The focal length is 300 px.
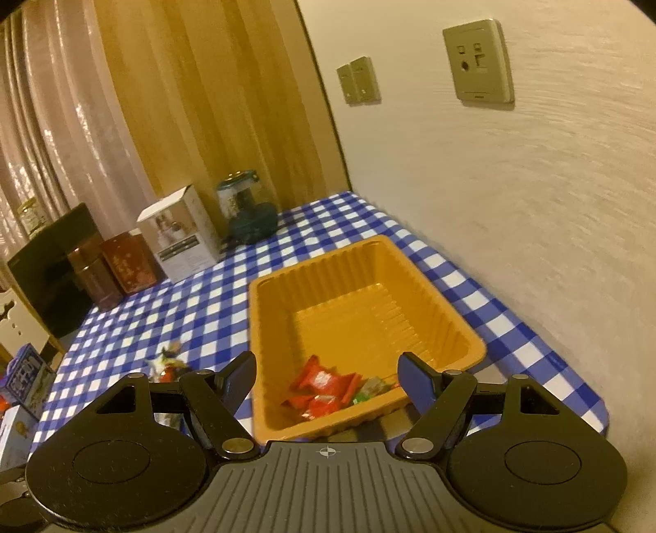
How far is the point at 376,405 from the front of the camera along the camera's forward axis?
9.02 inches

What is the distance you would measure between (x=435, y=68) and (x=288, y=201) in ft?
1.891

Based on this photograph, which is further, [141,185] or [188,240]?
[141,185]

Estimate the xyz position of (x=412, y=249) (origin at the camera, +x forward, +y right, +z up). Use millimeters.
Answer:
(507, 147, 57)

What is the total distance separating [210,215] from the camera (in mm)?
761

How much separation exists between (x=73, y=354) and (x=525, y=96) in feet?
3.039

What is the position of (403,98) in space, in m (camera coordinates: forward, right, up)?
(0.382, 0.113, 0.272)

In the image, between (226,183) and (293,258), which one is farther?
(226,183)

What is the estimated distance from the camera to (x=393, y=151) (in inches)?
19.47

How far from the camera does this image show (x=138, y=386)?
7.4 centimetres

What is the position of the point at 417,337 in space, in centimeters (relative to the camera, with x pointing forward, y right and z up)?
(35.3, 10.9, -6.5)

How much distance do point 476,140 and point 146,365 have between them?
59.4cm

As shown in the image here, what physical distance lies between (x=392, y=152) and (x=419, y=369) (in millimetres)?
480

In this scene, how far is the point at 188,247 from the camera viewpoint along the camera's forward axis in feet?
2.134

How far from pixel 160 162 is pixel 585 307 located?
2.826 feet

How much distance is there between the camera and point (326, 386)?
0.302 m

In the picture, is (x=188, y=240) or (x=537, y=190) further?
(x=188, y=240)

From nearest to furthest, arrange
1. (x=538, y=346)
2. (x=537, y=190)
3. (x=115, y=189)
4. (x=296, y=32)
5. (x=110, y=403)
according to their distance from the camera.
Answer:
(x=110, y=403) < (x=537, y=190) < (x=538, y=346) < (x=296, y=32) < (x=115, y=189)

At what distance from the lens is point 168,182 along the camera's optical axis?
686mm

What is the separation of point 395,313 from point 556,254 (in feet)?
0.722

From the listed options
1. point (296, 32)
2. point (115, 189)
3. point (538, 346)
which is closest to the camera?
point (538, 346)

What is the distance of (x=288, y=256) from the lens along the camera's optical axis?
0.616m

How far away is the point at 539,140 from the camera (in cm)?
19.9
